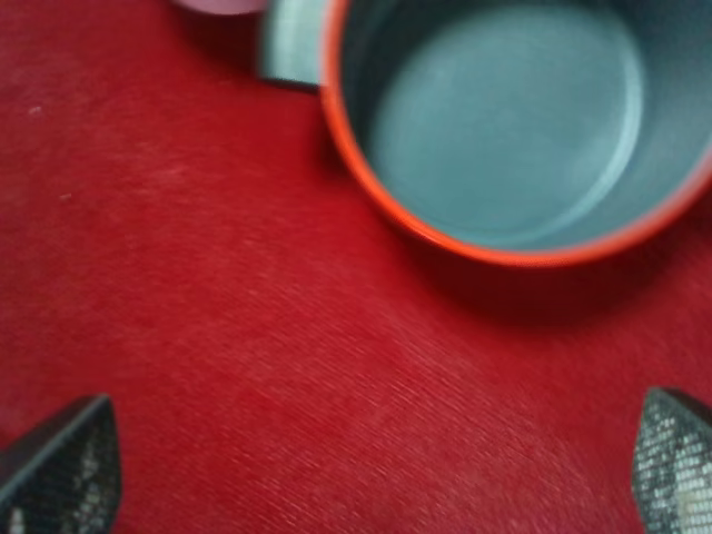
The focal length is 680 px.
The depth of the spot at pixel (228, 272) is 0.30 m.
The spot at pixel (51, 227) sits 0.30 m from the camera.
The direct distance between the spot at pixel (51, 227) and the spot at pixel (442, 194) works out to 0.17 m.
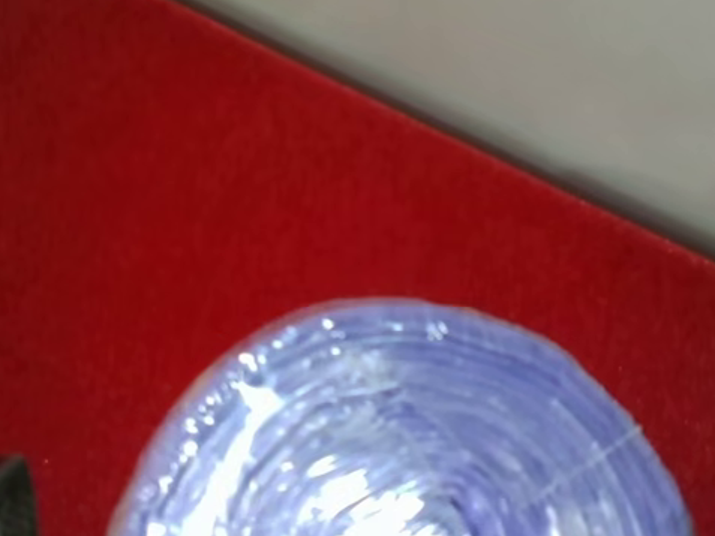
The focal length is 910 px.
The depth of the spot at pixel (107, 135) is 0.23 m.
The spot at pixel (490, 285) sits 0.23 m from the camera.
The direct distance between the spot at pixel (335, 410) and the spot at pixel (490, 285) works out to 0.14 m.
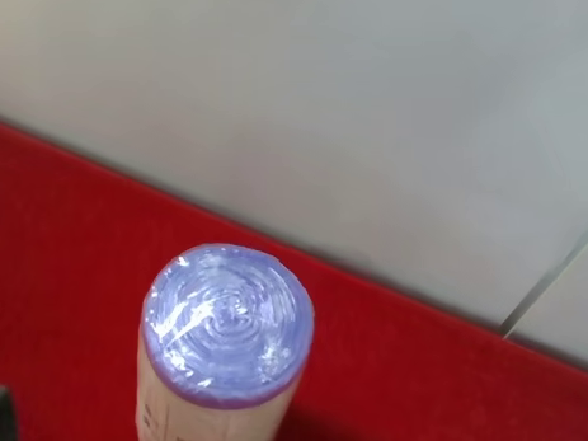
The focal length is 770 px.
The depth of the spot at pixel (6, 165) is 0.43 m.
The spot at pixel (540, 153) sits 0.34 m from the camera.
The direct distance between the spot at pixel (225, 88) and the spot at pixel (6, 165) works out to 0.14 m.
